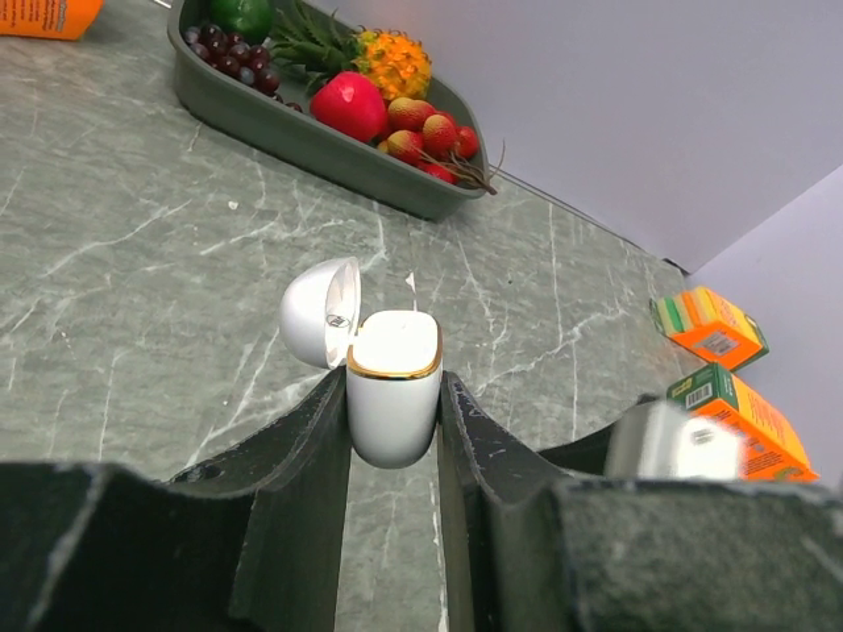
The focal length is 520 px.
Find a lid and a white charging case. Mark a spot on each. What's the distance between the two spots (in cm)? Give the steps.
Lid: pixel (320, 303), depth ~ 11.6 cm
White charging case: pixel (390, 354), depth ~ 12.0 cm
Difference in the image plane ~ 2.0 cm
Depth difference = 12.0 - 11.6 = 0.4 cm
Total distance = sqrt(difference in the image plane**2 + depth difference**2) = sqrt(2.0**2 + 0.4**2) = 2.0 cm
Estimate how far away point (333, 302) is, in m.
0.126
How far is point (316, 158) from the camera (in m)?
0.505
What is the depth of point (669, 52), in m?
0.674
